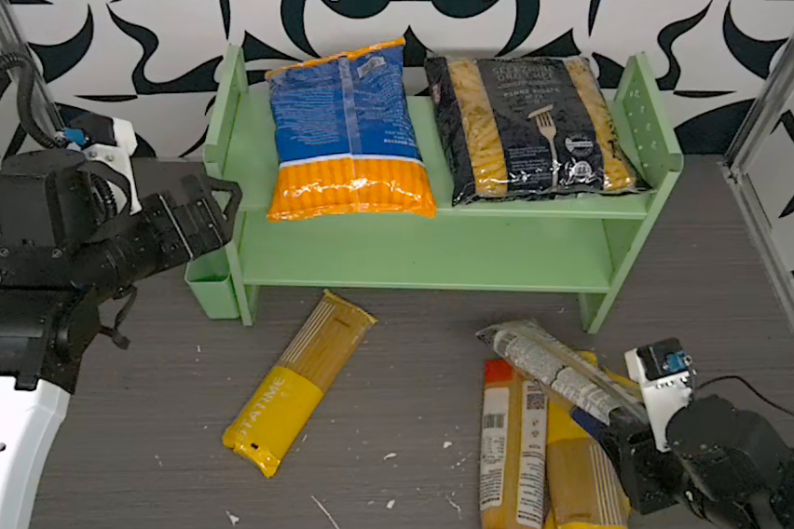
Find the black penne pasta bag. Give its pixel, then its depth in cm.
(534, 127), 80.1 cm
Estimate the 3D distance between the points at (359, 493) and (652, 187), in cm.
50.4
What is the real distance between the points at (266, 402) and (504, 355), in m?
0.312
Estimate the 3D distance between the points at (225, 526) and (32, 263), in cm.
49.0
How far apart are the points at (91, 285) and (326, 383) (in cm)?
49.5
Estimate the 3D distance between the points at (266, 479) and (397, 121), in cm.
46.5
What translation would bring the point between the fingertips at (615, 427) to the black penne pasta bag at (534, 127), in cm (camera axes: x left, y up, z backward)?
6.4, 31.9, -8.2
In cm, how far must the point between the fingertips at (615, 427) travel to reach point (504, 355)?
16.5
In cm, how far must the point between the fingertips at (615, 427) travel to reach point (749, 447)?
24.1
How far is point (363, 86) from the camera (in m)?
0.865
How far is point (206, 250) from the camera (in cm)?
61.4
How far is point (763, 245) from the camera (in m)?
1.179
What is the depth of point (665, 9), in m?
1.059
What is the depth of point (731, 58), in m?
1.126
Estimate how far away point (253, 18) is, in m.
1.066
